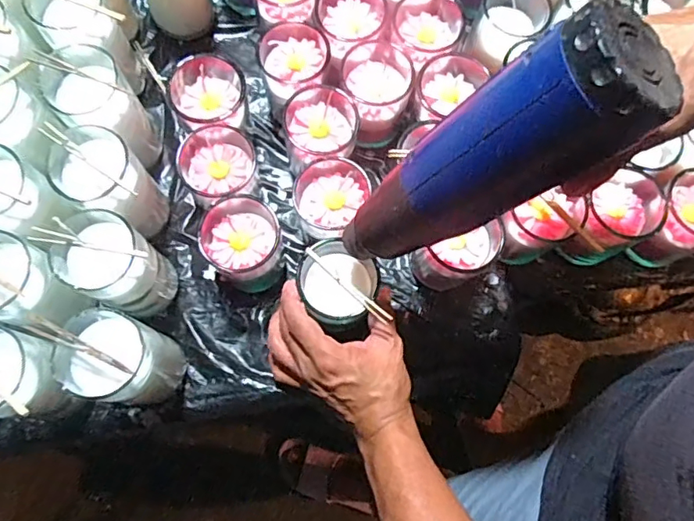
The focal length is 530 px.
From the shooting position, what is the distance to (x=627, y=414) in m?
0.454

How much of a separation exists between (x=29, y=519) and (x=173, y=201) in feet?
2.929

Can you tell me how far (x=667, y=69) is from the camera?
25.8 cm

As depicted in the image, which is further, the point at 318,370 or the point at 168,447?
the point at 168,447

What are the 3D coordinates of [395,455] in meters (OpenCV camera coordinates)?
(0.038, 0.152, 0.413)

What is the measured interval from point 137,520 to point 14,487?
251mm

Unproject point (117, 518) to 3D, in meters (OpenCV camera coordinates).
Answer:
(-0.477, 0.536, 1.100)

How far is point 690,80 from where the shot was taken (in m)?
0.286

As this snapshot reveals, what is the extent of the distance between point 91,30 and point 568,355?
1144mm

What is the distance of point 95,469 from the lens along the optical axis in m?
1.123

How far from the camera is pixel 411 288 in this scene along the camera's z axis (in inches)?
21.34

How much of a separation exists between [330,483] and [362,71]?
89.3cm

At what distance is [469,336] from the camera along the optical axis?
0.535 meters

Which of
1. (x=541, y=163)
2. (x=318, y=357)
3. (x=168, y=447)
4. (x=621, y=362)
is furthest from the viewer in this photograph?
(x=168, y=447)

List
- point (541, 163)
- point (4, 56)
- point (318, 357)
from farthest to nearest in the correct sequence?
1. point (4, 56)
2. point (318, 357)
3. point (541, 163)

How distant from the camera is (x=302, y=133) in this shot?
19.73 inches

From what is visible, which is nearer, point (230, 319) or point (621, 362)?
point (230, 319)

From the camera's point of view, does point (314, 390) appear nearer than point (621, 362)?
Yes

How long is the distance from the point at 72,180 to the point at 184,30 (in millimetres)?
247

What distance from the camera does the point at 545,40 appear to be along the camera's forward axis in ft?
0.853

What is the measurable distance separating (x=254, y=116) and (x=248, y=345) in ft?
0.826

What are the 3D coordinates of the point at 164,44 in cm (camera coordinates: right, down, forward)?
(-20.7, -24.4, 59.6)

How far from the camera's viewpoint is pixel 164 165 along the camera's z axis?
567 mm
